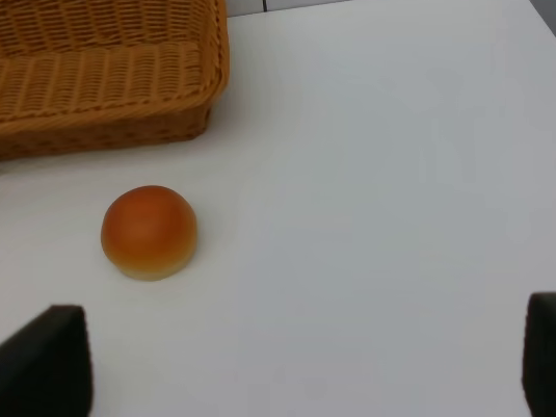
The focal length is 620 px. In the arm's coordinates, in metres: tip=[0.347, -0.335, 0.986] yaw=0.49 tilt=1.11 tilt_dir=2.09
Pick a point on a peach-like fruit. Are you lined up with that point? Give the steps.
Peach-like fruit: pixel (149, 231)
Where the gripper would land if lowered straight down: below the picture
Error right in the picture ~ -0.106 m
Error up in the picture ~ 0.192 m
Picture right, in the arm's axes = (cos(yaw), sin(yaw)) = (cos(0.49), sin(0.49)) = (0.882, 0.471)
Picture up, in the arm's axes = (-sin(yaw), cos(yaw)) = (-0.471, 0.882)
Move = error right * picture right + error up * picture up = -0.106 * (0.882, 0.471) + 0.192 * (-0.471, 0.882) = (-0.184, 0.119) m
Goal = tip + move = (0.347, -0.335) + (-0.184, 0.119) = (0.163, -0.216) m
Length of the move = sqrt((-0.184)**2 + 0.119**2) = 0.219 m
Lined up (within 0.02 m)? 0.219 >= 0.02, so no
